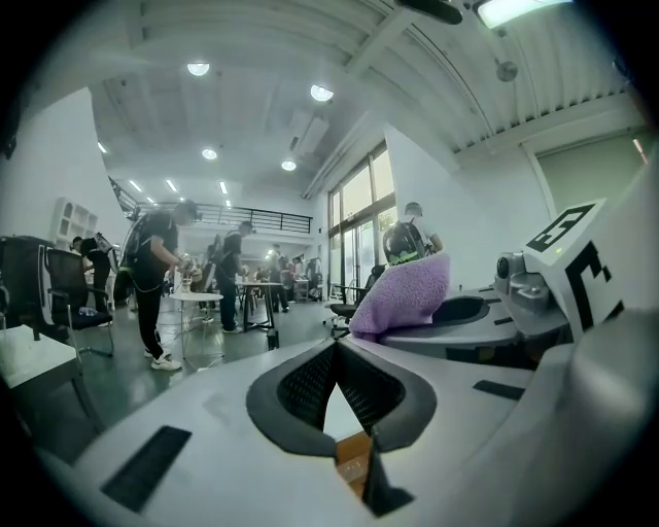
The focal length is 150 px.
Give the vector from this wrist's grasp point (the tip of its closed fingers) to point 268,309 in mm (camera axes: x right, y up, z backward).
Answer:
(-1086, -711, -2331)

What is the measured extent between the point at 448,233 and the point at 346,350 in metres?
2.493

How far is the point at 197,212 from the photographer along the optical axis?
426.9cm

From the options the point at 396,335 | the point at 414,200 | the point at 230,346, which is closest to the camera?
the point at 396,335

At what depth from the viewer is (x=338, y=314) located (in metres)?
1.940

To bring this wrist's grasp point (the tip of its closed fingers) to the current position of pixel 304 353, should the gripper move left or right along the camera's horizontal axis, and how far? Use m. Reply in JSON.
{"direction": "left", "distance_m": 0.024}

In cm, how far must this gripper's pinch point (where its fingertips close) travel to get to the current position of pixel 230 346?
204.8

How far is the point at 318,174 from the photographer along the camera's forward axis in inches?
191.60

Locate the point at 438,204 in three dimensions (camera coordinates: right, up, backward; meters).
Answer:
(1.599, 0.905, -2.026)

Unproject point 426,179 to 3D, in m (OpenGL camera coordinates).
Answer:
(1.543, 1.386, -2.155)

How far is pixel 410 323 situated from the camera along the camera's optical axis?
0.106 m

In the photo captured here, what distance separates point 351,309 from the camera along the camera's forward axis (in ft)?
6.366

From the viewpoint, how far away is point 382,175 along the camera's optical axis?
11.423 feet

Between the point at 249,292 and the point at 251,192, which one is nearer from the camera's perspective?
the point at 249,292

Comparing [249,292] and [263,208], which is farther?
[263,208]

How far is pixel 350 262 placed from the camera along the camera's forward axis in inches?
174.51

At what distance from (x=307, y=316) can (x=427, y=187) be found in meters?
3.294

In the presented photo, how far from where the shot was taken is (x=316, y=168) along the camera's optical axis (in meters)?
4.862

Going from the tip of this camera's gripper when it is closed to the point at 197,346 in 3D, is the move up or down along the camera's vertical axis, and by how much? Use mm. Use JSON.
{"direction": "down", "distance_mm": 880}

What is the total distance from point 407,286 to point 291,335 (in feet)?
7.663

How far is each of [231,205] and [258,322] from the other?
15.322 ft

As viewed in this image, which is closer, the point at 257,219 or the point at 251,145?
the point at 251,145

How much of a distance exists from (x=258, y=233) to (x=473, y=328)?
5.887 meters

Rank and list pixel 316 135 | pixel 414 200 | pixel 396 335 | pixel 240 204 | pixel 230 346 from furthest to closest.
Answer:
pixel 240 204 → pixel 316 135 → pixel 414 200 → pixel 230 346 → pixel 396 335

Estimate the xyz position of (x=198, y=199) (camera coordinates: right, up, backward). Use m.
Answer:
(-4.729, 2.275, -4.243)

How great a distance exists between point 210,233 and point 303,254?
335.9 centimetres

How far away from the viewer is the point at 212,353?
1243mm
